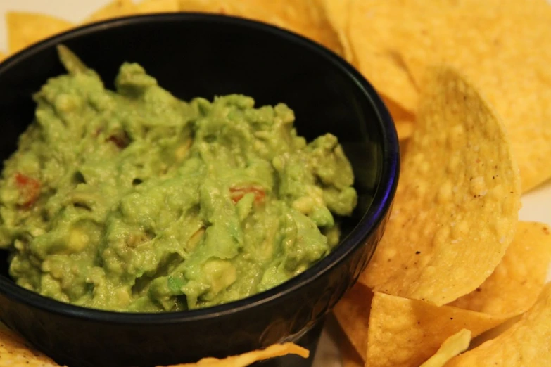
<question>How far into the scene is the tortilla chip at x=448, y=199, counting from the camera (millimeters)? Roughly is fine.</question>
<answer>~272 mm</answer>
<question>dist the tortilla chip at x=448, y=199 to the point at x=219, y=166 (millimeters)? Roughly is fine.</question>
<answer>~68 mm</answer>
<question>What depth would a depth sensor at the camera report for the diced tomato piece at x=245, y=191 (millimeters)? Roughly is fine.</question>
<answer>~253 mm</answer>
<question>Taking the point at x=219, y=166 as the closer one, how much farther is the point at x=186, y=91 (millimeters)? Roughly is fine.</question>
<answer>~52 mm</answer>
